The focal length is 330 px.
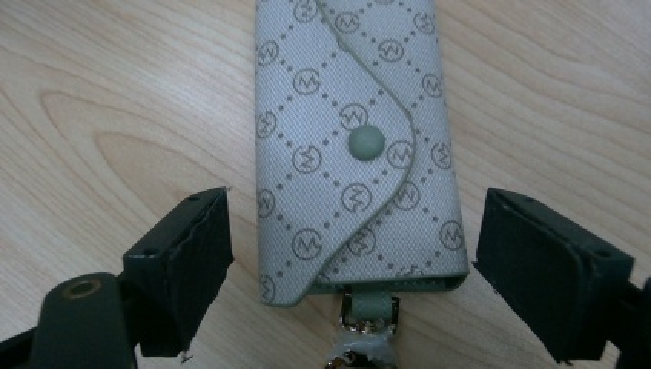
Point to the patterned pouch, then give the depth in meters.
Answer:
(356, 146), 0.094 meters

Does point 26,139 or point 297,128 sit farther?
point 26,139

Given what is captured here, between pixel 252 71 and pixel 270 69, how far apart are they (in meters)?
0.029

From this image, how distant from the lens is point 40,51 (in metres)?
0.131

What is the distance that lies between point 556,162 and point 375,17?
0.084m

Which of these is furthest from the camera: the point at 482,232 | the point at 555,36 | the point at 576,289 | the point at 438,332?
the point at 555,36

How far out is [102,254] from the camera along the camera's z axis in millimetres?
115

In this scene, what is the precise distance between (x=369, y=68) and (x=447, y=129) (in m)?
0.031

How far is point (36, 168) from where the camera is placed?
0.399ft

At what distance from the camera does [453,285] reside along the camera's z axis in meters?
0.108

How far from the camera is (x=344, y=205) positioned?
0.302 feet

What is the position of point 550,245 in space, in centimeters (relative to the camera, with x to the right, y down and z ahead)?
(4.4, 1.2, 6.5)

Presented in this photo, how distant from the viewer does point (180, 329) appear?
0.211 ft

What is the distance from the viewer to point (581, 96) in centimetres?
12.8

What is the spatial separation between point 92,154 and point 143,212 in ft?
0.099

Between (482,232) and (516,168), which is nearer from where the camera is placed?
(482,232)

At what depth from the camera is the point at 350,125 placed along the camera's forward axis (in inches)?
3.82

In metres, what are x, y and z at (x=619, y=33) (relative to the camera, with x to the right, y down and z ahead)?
(0.118, -0.060, 0.133)
